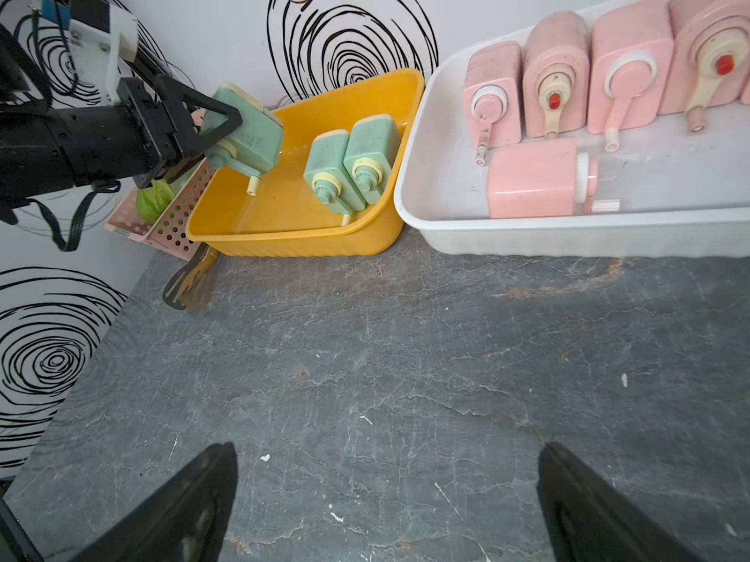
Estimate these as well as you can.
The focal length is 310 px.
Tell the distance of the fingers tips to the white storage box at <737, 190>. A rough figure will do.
33 cm

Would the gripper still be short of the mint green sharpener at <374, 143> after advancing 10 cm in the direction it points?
Yep

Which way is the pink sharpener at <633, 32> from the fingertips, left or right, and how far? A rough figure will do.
Right by 20 cm

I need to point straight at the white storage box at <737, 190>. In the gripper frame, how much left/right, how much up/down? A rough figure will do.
Right by 27 cm; up by 4 cm

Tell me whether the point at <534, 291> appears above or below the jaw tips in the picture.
Above

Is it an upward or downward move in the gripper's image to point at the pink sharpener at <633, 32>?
Up

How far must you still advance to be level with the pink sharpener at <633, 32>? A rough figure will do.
26 cm

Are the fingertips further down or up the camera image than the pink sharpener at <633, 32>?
Down

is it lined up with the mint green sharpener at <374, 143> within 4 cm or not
Nope

